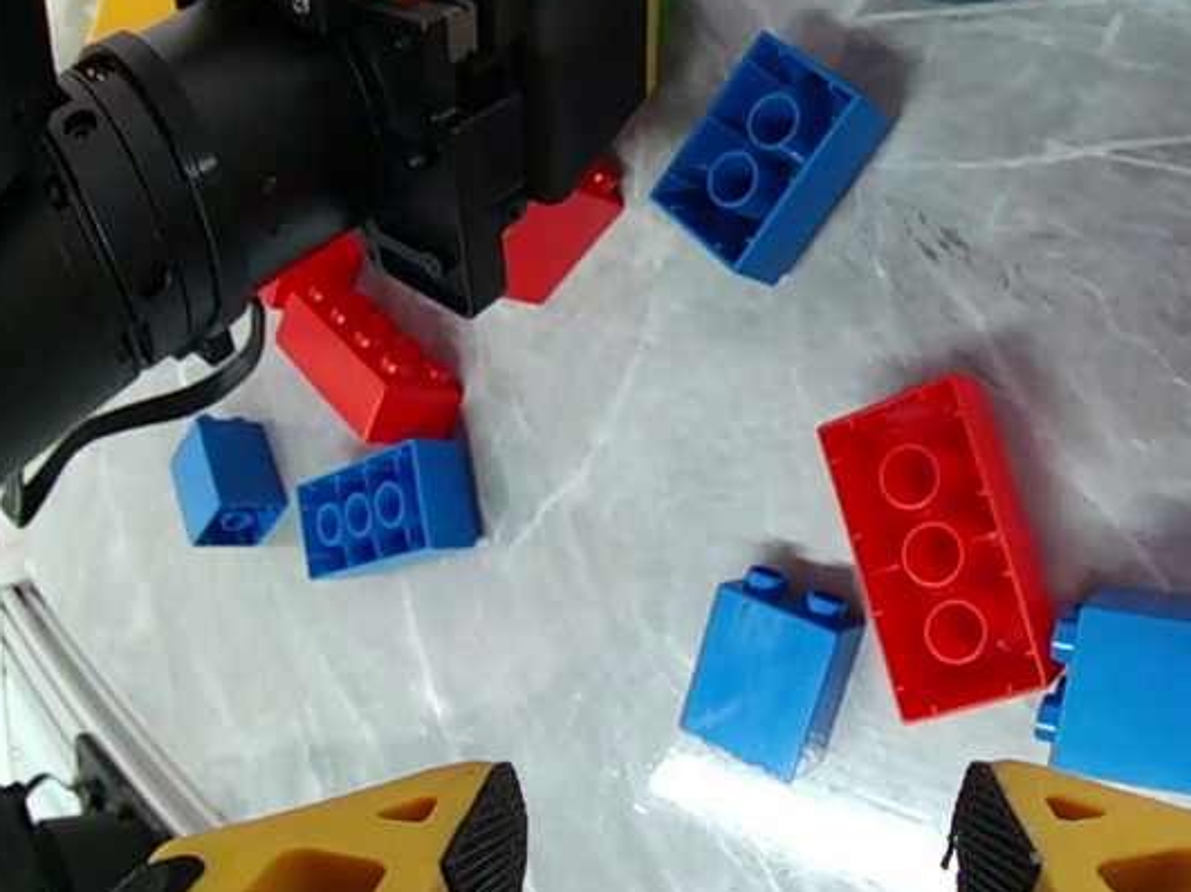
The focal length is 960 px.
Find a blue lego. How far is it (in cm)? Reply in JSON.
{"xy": [777, 651], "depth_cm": 19.9}
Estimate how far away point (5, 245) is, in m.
0.107
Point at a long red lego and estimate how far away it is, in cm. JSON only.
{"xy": [920, 476], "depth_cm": 18.7}
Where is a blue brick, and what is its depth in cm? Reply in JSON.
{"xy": [790, 135], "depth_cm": 20.6}
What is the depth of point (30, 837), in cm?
30.5
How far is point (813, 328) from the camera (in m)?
0.221
